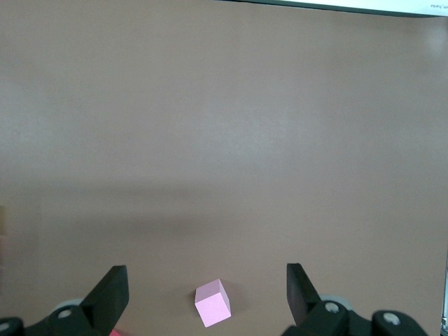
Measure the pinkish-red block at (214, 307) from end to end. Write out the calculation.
True span ≈ 8.2 cm
Edges: (204, 285), (220, 320)
Span in the image = sqrt((220 - 204)^2 + (320 - 285)^2) = 38 px
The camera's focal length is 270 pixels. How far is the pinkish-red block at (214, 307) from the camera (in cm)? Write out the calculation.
Depth = focal length * true span / span in the image = 270 * 8.2 / 38 = 58.3 cm
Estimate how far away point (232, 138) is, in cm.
61.8
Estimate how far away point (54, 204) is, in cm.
60.0
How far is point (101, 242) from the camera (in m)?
0.61
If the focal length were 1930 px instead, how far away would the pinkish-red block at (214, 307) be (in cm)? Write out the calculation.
Depth = focal length * true span / span in the image = 1930 * 8.2 / 38 = 416.5 cm
